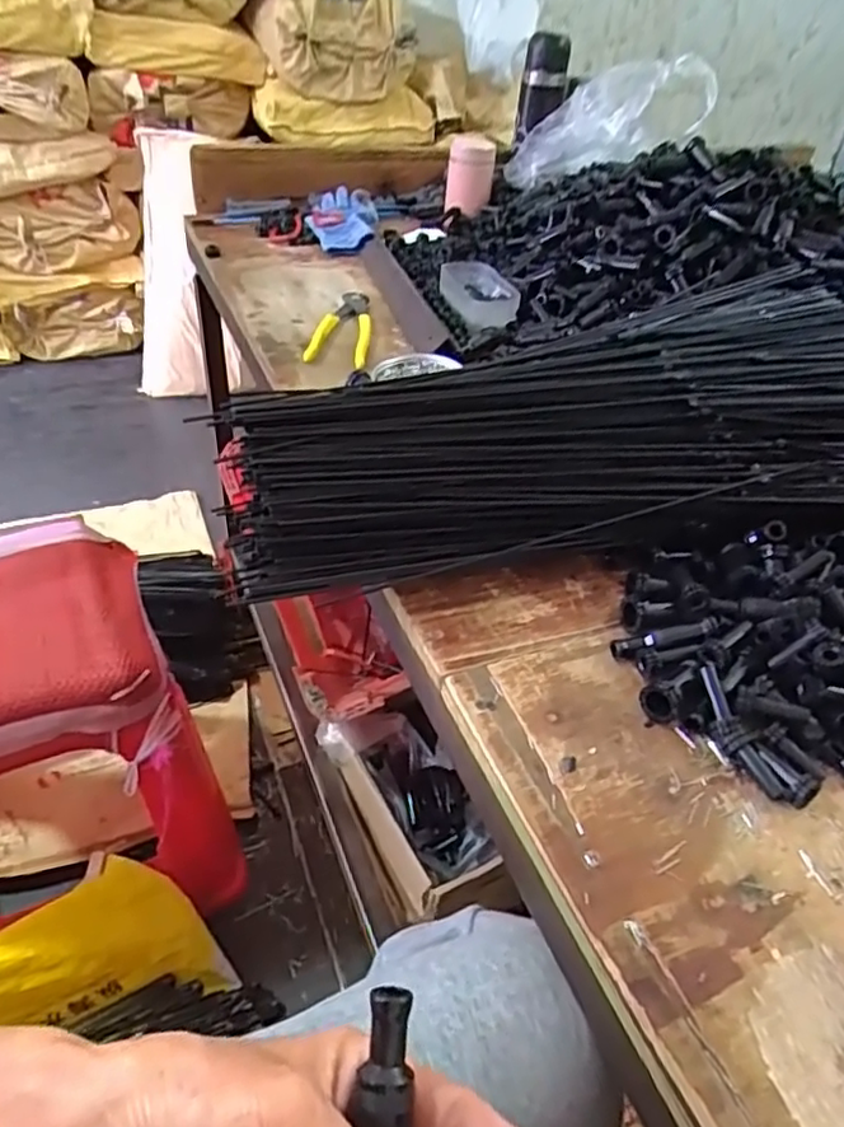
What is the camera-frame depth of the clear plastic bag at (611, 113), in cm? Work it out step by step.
Edges: (508, 161), (718, 89)
Physical size across the view ~ 30.0 cm
Size in pixels = sqrt((718 - 508)**2 + (161 - 89)**2) = 222 px
Focal length ~ 750 px
Depth = focal length * physical size / size in pixels = 750 * 30.0 / 222 = 101.4 cm
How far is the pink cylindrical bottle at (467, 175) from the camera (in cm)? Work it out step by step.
Edges: (477, 134), (466, 215)
Physical size across the view ~ 12.0 cm
Size in pixels = sqrt((477 - 466)**2 + (215 - 134)**2) = 82 px
Depth = focal length * physical size / size in pixels = 750 * 12.0 / 82 = 109.8 cm
